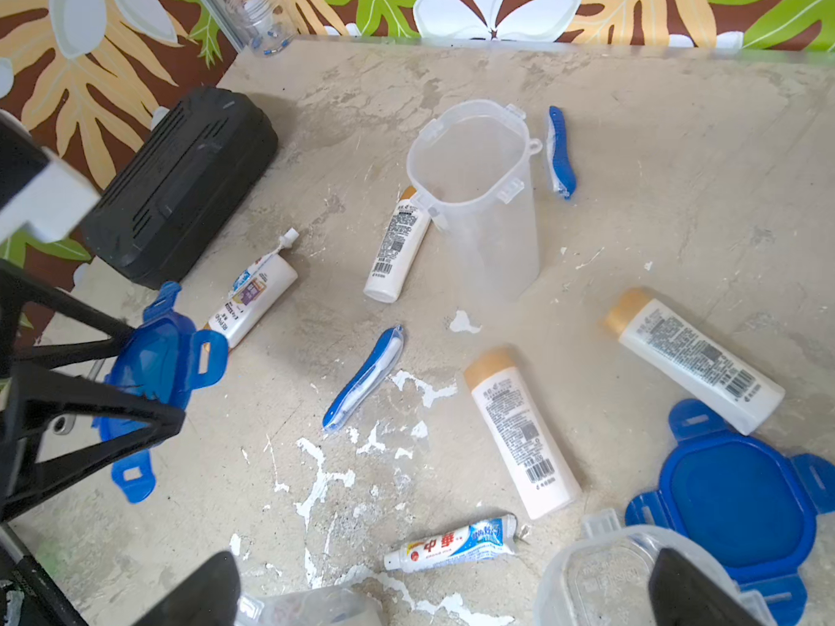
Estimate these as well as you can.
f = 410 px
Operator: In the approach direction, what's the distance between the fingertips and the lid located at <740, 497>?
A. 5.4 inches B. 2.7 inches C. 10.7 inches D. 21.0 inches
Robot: A.
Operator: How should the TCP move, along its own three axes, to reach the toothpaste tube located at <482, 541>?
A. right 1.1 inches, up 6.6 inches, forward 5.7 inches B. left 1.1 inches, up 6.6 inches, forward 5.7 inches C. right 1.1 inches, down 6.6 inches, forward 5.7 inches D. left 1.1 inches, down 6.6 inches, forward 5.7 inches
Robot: C.
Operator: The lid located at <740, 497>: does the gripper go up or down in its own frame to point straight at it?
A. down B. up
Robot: A.
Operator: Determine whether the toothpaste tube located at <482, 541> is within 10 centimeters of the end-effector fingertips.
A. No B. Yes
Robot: A.
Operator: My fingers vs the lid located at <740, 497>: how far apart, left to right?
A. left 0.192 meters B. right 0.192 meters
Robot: B.
